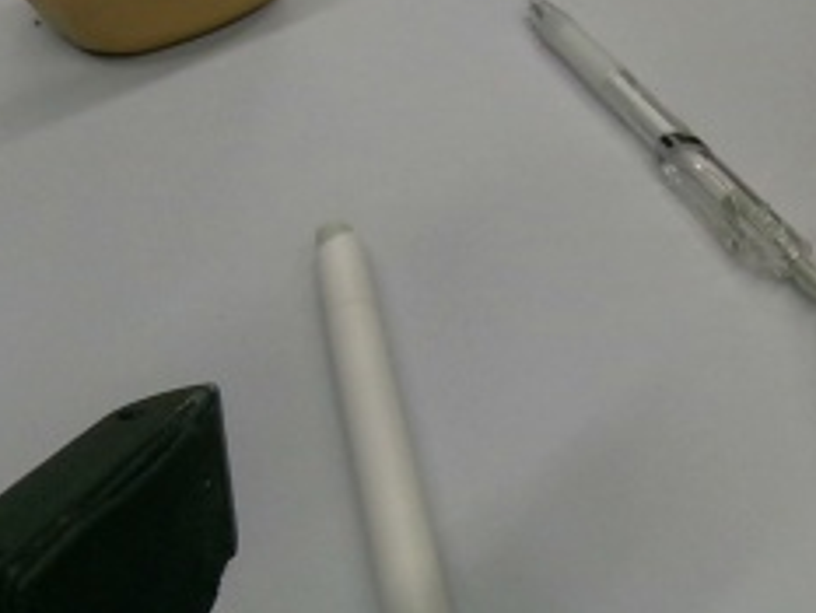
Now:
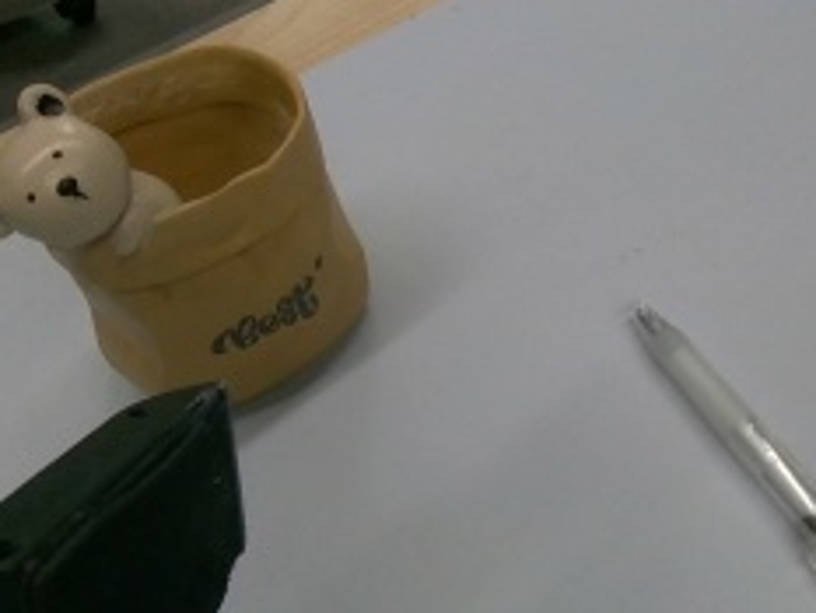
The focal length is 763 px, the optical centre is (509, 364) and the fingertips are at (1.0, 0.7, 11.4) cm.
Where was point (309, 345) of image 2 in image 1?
out of view
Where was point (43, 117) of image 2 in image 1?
out of view
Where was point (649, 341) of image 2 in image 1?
[539, 25]
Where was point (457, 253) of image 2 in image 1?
out of view
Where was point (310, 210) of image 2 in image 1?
out of view
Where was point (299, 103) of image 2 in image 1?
out of view
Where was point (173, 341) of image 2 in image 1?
out of view
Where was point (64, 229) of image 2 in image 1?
out of view
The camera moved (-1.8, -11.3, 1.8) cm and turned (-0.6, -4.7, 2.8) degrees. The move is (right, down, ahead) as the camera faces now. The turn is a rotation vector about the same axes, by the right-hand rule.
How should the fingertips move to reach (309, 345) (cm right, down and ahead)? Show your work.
Match in image 1: out of view, so can't triangulate
Estimated depth ≈ 23.4 cm
Right of the camera = (x − centre x) × depth ÷ focal length = (309 − 509) × 23.4 ÷ 763 = -6.1 cm
Down from the camera = (y − centre y) × depth ÷ focal length = (345 − 364) × 23.4 ÷ 763 = -0.6 cm
From the fingertips = (right, down, depth) − fingertips = (-6.1, -0.6, 23.4) − (1.0, 0.7, 11.4) = (-7.1, -1.3, 12.0) cm
Would the fingertips close on that exact spot? no
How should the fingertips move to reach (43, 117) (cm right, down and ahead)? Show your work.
Match in image 1: out of view, so can't triangulate
Estimated depth ≈ 16.1 cm
Right of the camera = (x − centre x) × depth ÷ focal length = (43 − 509) × 16.1 ÷ 763 = -9.8 cm
Down from the camera = (y − centre y) × depth ÷ focal length = (117 − 364) × 16.1 ÷ 763 = -5.2 cm
From the fingertips = (right, down, depth) − fingertips = (-9.8, -5.2, 16.1) − (1.0, 0.7, 11.4) = (-10.8, -5.9, 4.7) cm
Would the fingertips close on that exact spot? no
